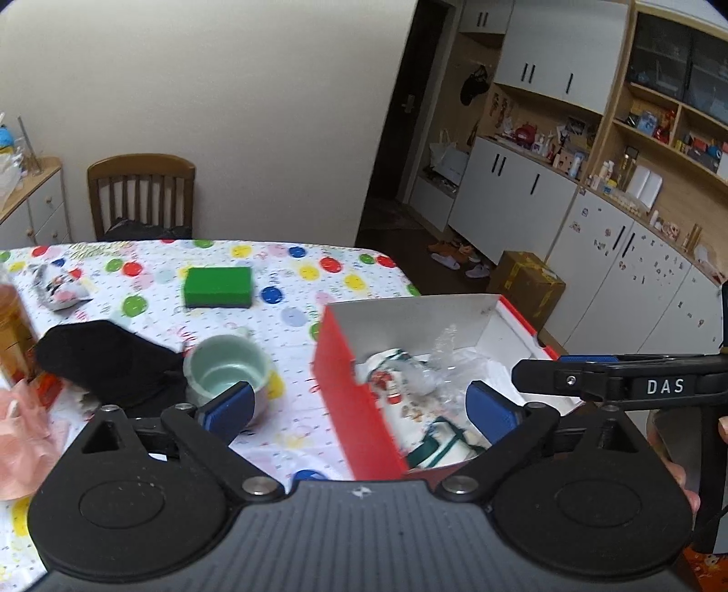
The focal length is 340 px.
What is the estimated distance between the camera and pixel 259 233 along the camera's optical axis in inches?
51.34

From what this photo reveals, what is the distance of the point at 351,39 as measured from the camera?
0.940 m

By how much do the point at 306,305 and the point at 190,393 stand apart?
26.2 cm

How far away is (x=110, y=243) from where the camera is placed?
519mm

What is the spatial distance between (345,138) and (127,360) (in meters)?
1.143

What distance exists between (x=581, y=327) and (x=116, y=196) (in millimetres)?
2255

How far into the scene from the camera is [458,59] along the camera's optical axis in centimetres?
229.5

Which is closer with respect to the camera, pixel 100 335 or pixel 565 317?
pixel 100 335

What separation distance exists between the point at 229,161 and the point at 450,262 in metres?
1.721

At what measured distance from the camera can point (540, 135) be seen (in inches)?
78.83

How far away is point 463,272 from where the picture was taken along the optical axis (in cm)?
235.7

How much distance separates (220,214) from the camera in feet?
3.892

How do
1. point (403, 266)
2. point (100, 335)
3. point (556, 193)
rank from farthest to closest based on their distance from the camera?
point (403, 266) → point (556, 193) → point (100, 335)

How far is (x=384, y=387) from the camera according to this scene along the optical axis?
368mm

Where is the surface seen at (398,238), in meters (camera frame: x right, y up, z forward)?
(0.291, 0.498, 2.561)

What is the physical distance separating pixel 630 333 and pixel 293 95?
1.841m

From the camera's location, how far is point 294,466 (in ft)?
0.998

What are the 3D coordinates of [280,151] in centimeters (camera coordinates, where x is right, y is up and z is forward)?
(-29.0, 55.4, 113.3)

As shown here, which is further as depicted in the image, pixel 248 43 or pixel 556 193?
pixel 556 193

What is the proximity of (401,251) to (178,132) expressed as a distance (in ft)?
5.722

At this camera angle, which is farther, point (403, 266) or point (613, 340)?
point (403, 266)

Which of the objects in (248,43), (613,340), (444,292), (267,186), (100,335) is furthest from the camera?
(444,292)

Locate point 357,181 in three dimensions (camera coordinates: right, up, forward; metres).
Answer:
(-0.009, 0.498, 1.332)
